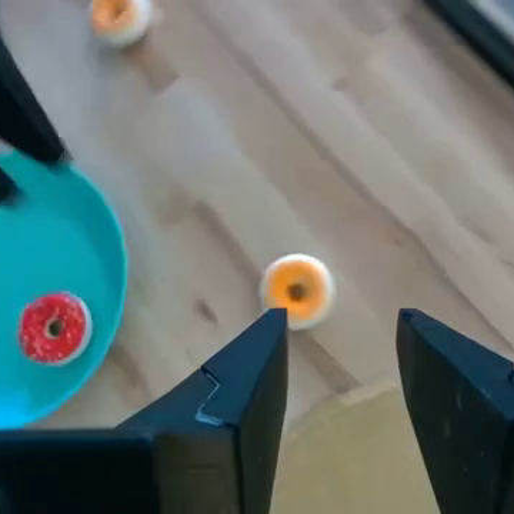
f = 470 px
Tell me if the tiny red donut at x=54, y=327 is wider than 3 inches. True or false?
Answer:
False
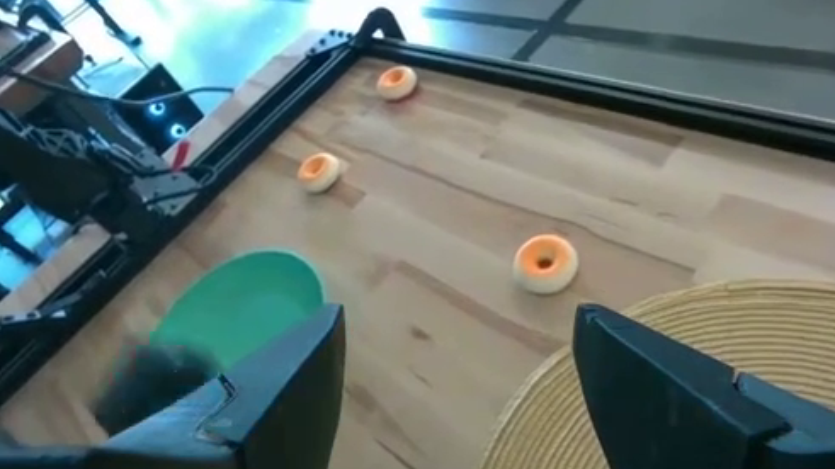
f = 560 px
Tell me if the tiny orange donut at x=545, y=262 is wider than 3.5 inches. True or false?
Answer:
False
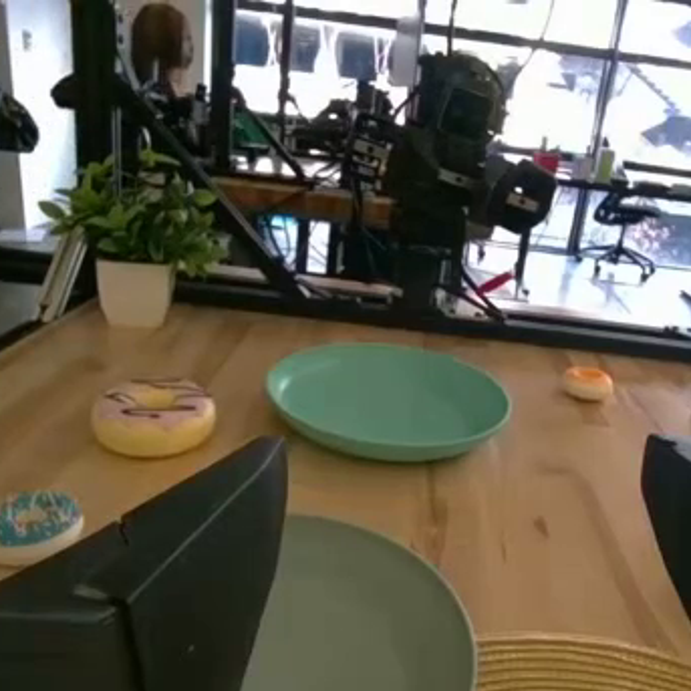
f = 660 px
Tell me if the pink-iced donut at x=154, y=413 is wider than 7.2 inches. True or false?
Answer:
False
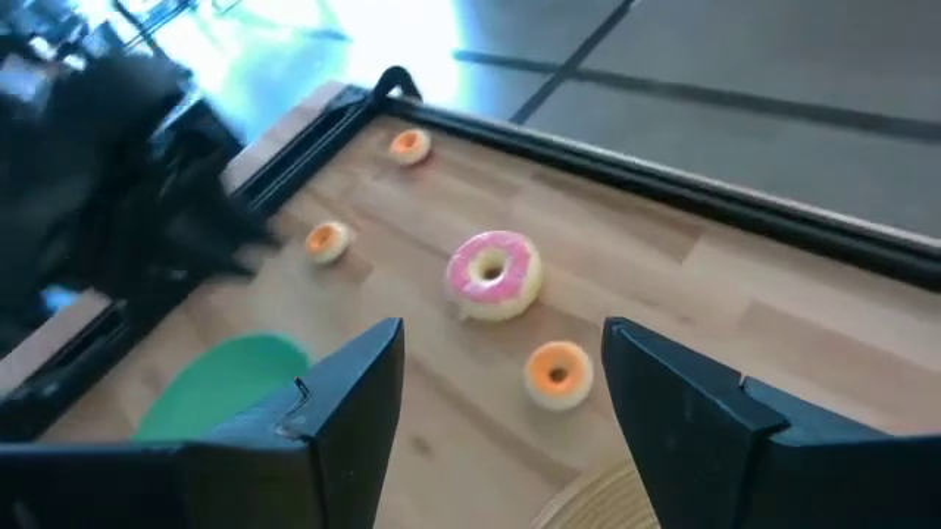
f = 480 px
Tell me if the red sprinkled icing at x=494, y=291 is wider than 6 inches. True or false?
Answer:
False
